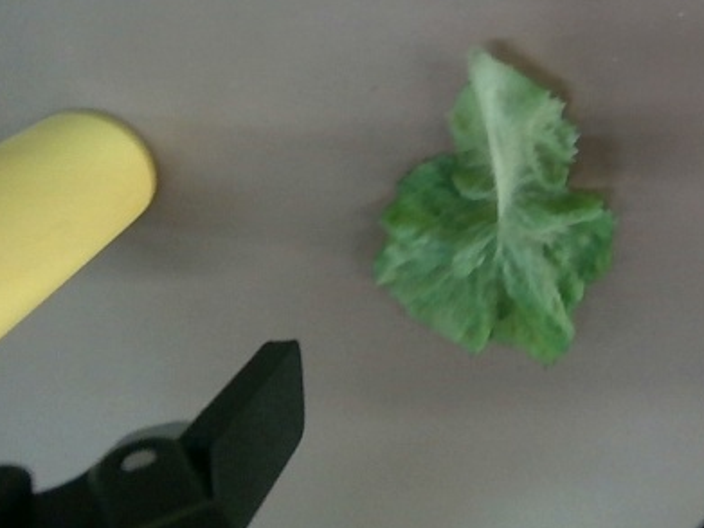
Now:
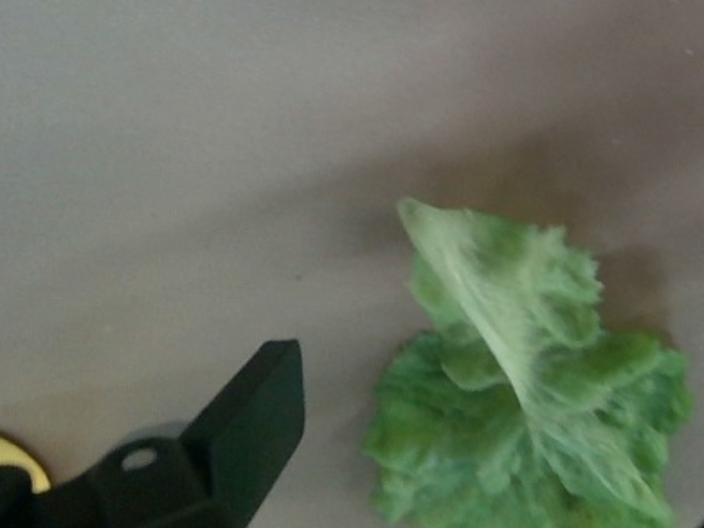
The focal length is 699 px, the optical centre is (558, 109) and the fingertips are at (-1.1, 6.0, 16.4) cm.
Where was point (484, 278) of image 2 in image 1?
[505, 116]
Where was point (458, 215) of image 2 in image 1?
[504, 67]
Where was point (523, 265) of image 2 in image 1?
[532, 117]
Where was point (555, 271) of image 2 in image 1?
[550, 130]
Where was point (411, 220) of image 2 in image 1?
[473, 61]
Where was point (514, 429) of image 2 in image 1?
[486, 235]
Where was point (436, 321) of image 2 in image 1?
[457, 146]
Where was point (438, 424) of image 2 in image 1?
[434, 219]
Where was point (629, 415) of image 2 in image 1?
[564, 257]
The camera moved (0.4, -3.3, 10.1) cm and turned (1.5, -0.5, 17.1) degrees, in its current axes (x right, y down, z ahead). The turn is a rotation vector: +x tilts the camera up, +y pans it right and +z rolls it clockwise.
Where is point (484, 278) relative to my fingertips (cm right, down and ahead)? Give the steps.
Match in image 1: (505, 116)
Lens distortion: small
With the camera's turn undone = (505, 116) rotated by (-1.5, 0.5, -17.1) degrees = (518, 148)
Parallax in y = 148 - 278 = -130 px
Pixels from centre = 148 - 109 = 39 px
Depth = (focal length * move down - pixels from centre * move ahead) / parallax = (699 * (-3.3) - 39 * 10.1) / (-130) = (-2306.7 - 393.9) / (-130) = -2700.6 / (-130) = 20.8 cm
Right of the camera = (x - centre x) * depth / focal length = (484 - 558) * 20.8 / 699 = -2.2 cm
Down from the camera = (y - centre y) * depth / focal length = (278 - 109) * 20.8 / 699 = 5.0 cm
From the fingertips = (right, down, depth) - fingertips = (-2.2, 5.0, 20.8) - (-1.1, 6.0, 16.4) = (-1.1, -1.0, 4.4) cm
Between the fingers? no
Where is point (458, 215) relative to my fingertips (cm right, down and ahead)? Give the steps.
Match in image 1: (504, 67)
Lens distortion: small
With the camera's turn undone = (504, 67) rotated by (-1.5, 0.5, -17.1) degrees = (503, 102)
Parallax in y = 102 - 215 = -113 px
Pixels from centre = 102 - 109 = -7 px
Depth = (focal length * move down - pixels from centre * move ahead) / parallax = (699 * (-3.3) - (-7) * 10.1) / (-113) = (-2306.7 - (-70.7)) / (-113) = -2236 / (-113) = 19.8 cm
Right of the camera = (x - centre x) * depth / focal length = (458 - 558) * 19.8 / 699 = -2.8 cm
Down from the camera = (y - centre y) * depth / focal length = (215 - 109) * 19.8 / 699 = 3.0 cm
From the fingertips = (right, down, depth) - fingertips = (-2.8, 3.0, 19.8) - (-1.1, 6.0, 16.4) = (-1.7, -3.0, 3.4) cm
Between the fingers? no
